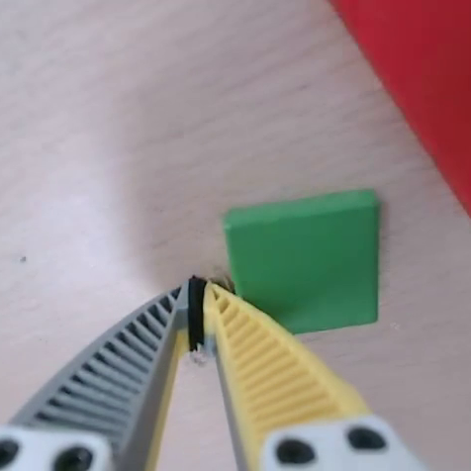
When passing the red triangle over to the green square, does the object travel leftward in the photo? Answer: Yes
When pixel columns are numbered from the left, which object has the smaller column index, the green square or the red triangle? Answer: The green square
